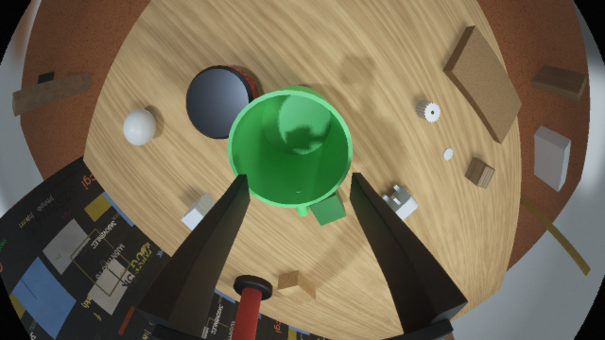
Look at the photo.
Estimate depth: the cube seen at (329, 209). 0.247 metres
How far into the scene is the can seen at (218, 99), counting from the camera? 0.192 metres
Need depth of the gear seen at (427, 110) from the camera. 0.201 metres
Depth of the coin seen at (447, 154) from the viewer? 0.246 metres
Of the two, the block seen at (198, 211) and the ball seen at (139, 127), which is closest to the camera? the ball
